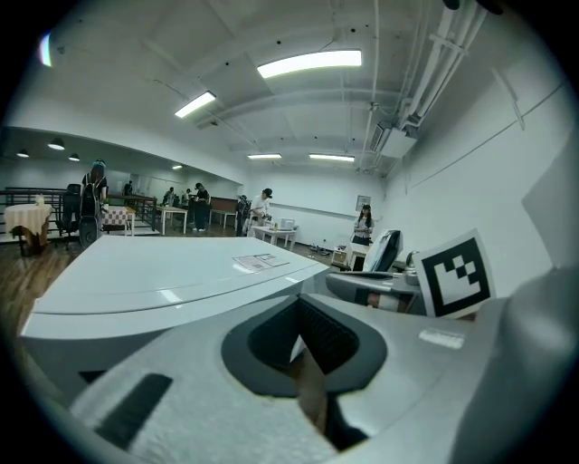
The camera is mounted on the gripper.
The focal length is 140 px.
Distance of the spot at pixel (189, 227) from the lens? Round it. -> Approx. 421 cm.
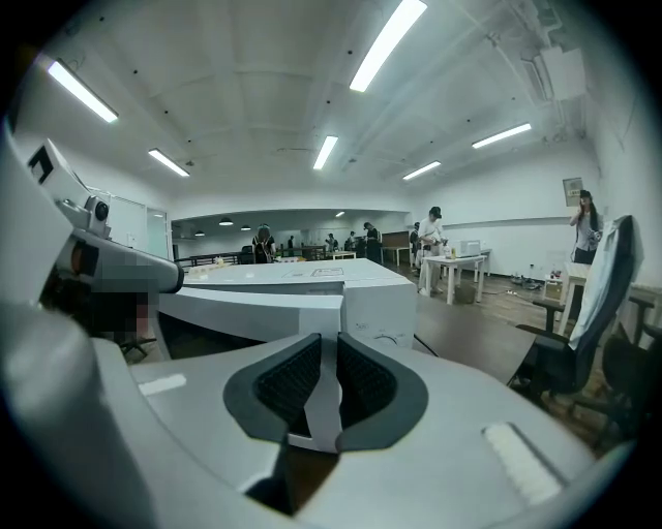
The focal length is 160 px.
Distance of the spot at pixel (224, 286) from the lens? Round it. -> Approx. 20 cm.
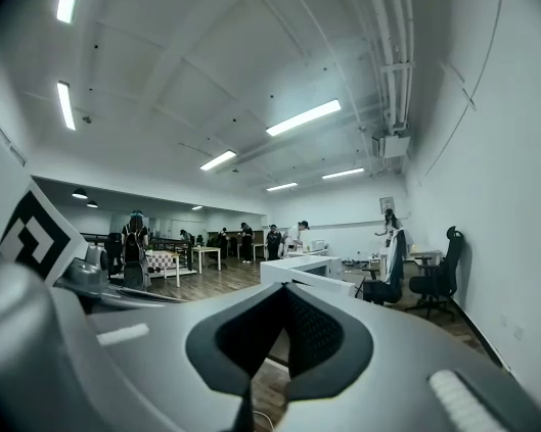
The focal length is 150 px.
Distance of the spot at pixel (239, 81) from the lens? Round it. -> Approx. 216 cm.
